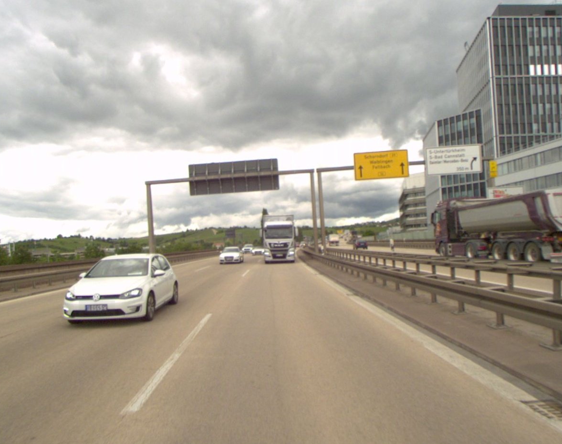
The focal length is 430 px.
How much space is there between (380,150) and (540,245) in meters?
22.2

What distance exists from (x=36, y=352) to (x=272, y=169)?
32.7 m

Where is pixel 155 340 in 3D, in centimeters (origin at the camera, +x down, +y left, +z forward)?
(217, 233, 769)

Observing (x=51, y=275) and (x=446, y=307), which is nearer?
(x=446, y=307)

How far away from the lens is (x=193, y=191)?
38818 millimetres

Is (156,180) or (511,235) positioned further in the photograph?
(156,180)

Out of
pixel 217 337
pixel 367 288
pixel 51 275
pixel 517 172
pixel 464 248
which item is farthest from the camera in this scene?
pixel 517 172

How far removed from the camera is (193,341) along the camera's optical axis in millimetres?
7513

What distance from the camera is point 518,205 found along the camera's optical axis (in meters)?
18.5

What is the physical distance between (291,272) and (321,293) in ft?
31.4

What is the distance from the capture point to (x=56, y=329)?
906 centimetres

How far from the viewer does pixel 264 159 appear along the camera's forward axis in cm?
3896

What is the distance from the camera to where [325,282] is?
56.6ft

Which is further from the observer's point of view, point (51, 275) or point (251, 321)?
point (51, 275)

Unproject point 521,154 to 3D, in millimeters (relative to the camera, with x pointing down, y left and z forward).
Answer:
(-10450, -37910, 72530)

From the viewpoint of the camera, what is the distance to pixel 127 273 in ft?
36.9

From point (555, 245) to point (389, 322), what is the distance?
1093 centimetres

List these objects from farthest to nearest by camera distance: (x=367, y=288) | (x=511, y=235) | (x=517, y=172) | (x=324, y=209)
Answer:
(x=517, y=172) → (x=324, y=209) → (x=511, y=235) → (x=367, y=288)

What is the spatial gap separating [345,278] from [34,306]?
37.3 feet

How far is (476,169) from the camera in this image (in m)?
37.9

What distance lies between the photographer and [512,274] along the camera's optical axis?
28.0 feet

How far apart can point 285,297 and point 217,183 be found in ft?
88.3

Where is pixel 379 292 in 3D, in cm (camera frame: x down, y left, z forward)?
(208, -283, 1280)
